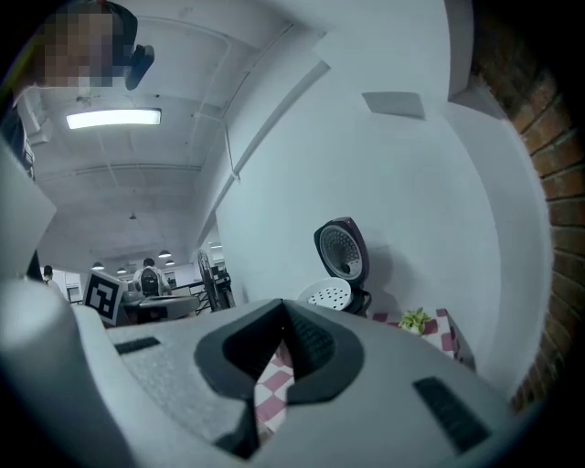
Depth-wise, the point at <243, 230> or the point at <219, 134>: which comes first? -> The point at <243, 230>
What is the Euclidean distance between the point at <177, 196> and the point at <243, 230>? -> About 3.42 m
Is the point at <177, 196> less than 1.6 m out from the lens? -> Nope
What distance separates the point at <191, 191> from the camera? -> About 3.26 m
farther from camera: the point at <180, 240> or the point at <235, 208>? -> The point at <180, 240>
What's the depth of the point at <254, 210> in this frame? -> About 1.20 m
